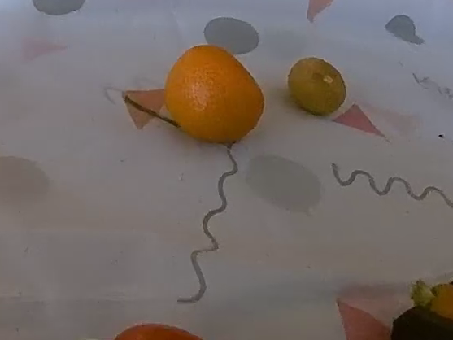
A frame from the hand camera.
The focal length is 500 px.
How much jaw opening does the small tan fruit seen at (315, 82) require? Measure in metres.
To fit around the small tan fruit seen at (315, 82), the fingers should spread 0.028 metres.
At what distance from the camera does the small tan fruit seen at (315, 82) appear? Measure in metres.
The z-distance from the camera to the small tan fruit seen at (315, 82) is 0.213 metres.
